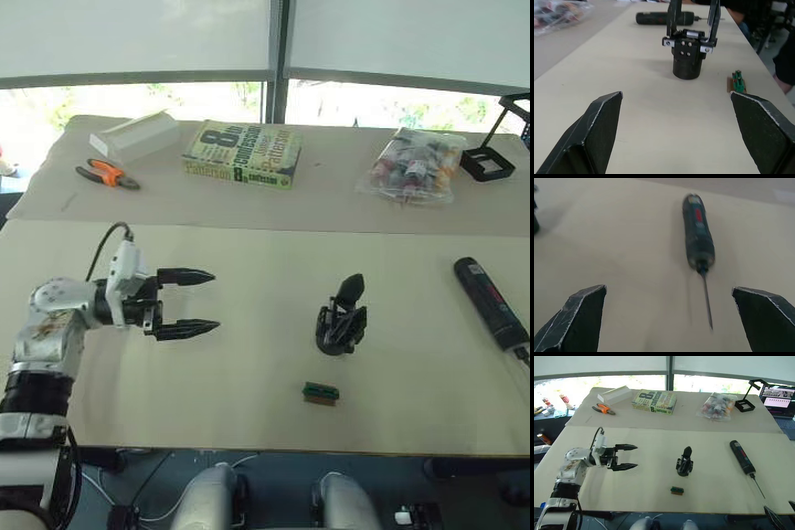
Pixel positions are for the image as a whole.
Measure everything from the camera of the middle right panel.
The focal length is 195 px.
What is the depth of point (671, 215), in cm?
34.4
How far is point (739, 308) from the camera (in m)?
0.098
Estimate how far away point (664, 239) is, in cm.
30.1
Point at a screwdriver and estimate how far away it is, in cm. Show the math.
Pixel: (698, 236)
Opposite edges: (688, 262), (715, 259)
Span in the image = √((715 - 688)² + (262 - 259)²) = 27 px
True span ≈ 3.5 cm
Distance = focal length × true span / span in the image = 195 × 3.5 / 27 = 25.3 cm
